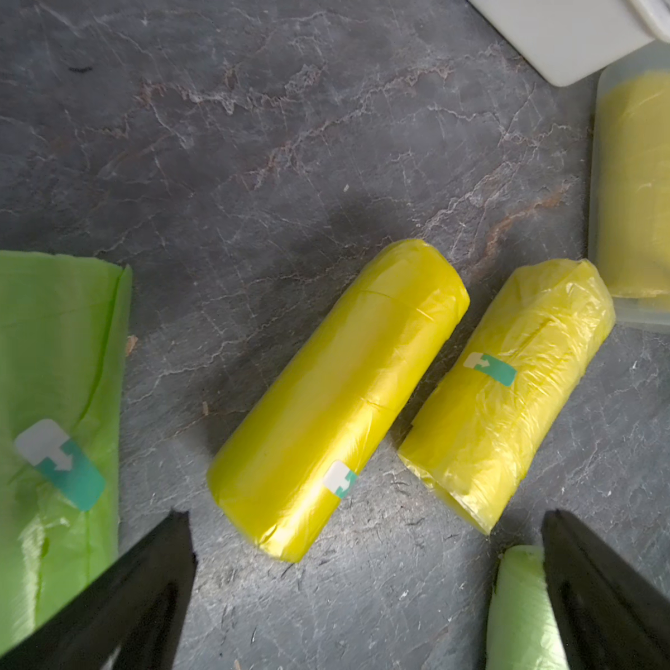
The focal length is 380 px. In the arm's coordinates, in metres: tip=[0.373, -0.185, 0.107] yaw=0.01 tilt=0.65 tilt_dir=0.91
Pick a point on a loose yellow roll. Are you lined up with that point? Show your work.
Loose yellow roll: at (332, 400)
Where the gripper would land if lowered vertically: (309, 477)
Error right in the picture ~ 0.011 m
Error up in the picture ~ 0.025 m
Picture right, in the arm's axes = (cos(yaw), sin(yaw)) = (cos(0.01), sin(0.01)) = (1.000, 0.010)
Picture up, in the arm's axes = (-sin(yaw), cos(yaw)) = (-0.010, 1.000)
Move = error right * picture right + error up * picture up = 0.011 * (1.000, 0.010) + 0.025 * (-0.010, 1.000) = (0.011, 0.025) m
Target = tip + move = (0.373, -0.185) + (0.011, 0.025) = (0.384, -0.160) m
Distance to move = sqrt(0.011**2 + 0.025**2) = 0.027 m
Lined up (within 0.02 m)? 0.027 >= 0.02, so no
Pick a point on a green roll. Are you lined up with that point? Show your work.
Green roll: at (13, 406)
Where the gripper would land if lowered vertically: (309, 477)
Error right in the picture ~ -0.084 m
Error up in the picture ~ 0.031 m
Picture right, in the arm's axes = (cos(yaw), sin(yaw)) = (cos(0.01), sin(0.01)) = (1.000, 0.010)
Picture up, in the arm's axes = (-sin(yaw), cos(yaw)) = (-0.010, 1.000)
Move = error right * picture right + error up * picture up = -0.084 * (1.000, 0.010) + 0.031 * (-0.010, 1.000) = (-0.084, 0.030) m
Target = tip + move = (0.373, -0.185) + (-0.084, 0.030) = (0.289, -0.155) m
Distance to move = sqrt((-0.084)**2 + 0.030**2) = 0.089 m
Lined up (within 0.02 m)? 0.089 >= 0.02, so no
